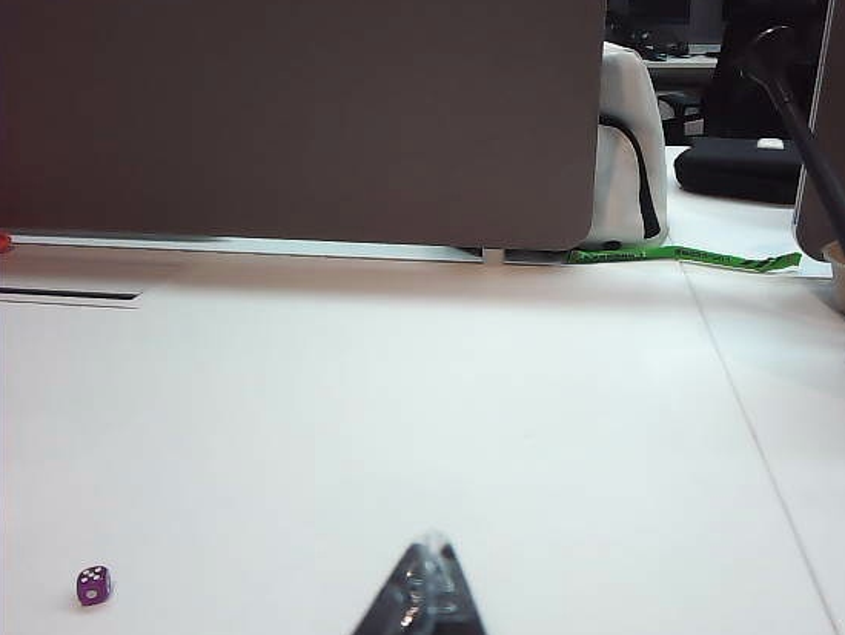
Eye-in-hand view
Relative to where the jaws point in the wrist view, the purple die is eight inches down.
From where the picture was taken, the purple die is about twelve inches away.
